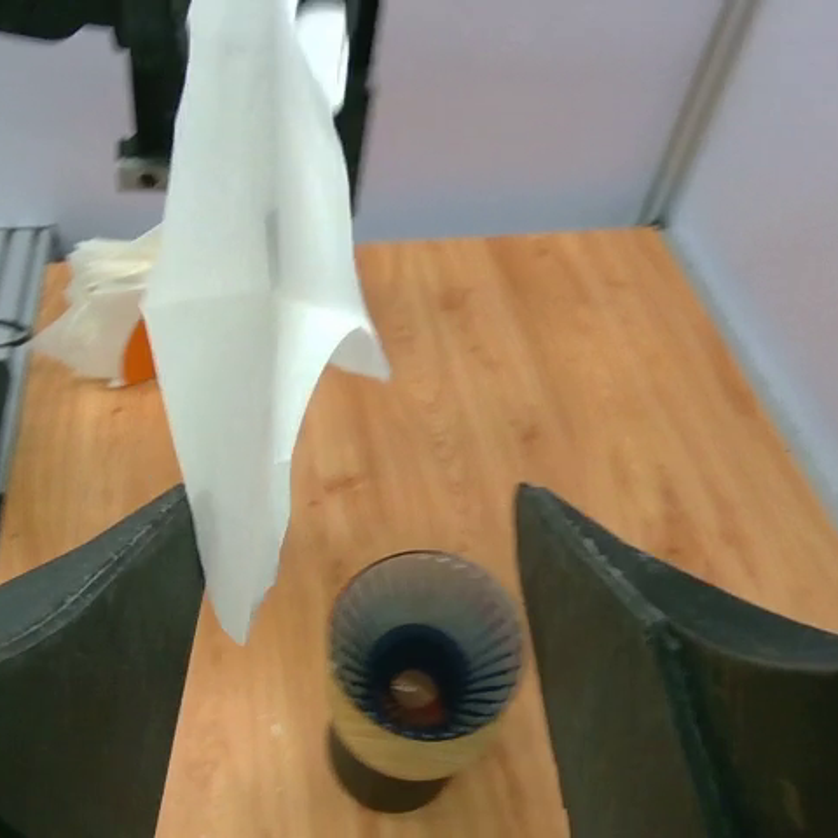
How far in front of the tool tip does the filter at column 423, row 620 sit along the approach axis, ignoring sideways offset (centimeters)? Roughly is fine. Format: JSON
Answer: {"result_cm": 10}
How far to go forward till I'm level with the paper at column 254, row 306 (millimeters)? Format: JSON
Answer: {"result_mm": 9}
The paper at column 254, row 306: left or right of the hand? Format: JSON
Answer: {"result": "left"}
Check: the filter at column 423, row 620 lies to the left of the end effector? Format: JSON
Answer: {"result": false}
